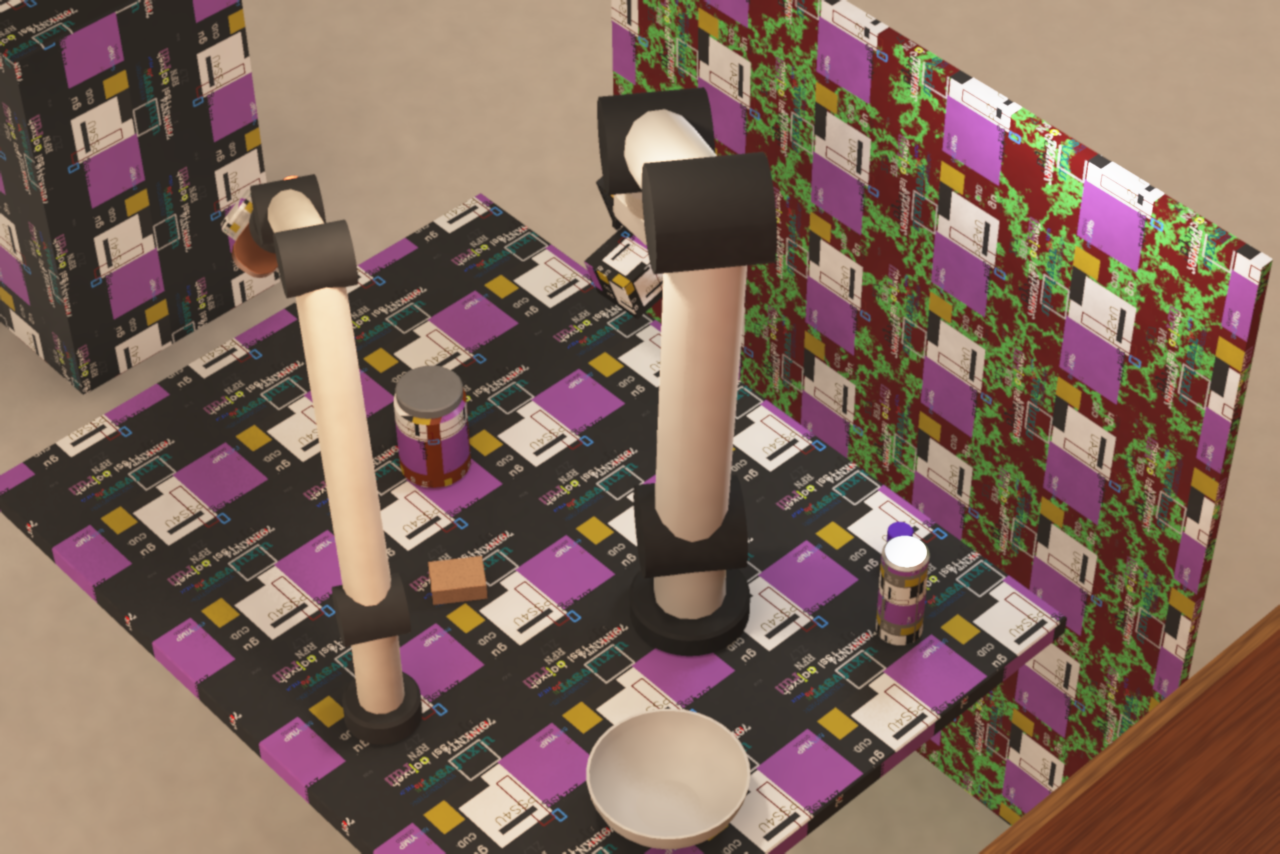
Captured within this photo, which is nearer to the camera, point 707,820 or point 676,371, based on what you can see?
point 676,371

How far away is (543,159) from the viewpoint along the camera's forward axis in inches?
201.37

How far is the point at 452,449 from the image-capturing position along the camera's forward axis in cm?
332.5

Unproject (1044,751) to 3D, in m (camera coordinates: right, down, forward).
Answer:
(0.561, 0.450, 3.873)

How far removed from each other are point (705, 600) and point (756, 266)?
77.9 centimetres

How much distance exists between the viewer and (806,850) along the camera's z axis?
4.014 metres

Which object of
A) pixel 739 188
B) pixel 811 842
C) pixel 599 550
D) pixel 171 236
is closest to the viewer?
pixel 739 188

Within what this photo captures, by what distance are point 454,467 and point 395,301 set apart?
34.4cm

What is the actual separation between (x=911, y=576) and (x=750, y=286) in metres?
0.842

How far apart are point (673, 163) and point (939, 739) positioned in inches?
65.02

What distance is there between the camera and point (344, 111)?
5.219 m

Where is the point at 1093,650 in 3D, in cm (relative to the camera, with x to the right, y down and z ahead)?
(59.4, 29.3, 366.1)

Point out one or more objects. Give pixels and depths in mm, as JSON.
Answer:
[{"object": "bowl", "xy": [668, 777], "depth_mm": 3050}, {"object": "box", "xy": [457, 580], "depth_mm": 3229}]

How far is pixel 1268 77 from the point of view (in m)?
5.265

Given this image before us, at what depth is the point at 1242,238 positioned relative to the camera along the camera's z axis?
494.2cm

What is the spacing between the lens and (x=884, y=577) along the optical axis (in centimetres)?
311.8

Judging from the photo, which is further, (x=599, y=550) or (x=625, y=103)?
(x=599, y=550)

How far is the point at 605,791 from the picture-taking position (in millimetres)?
3014
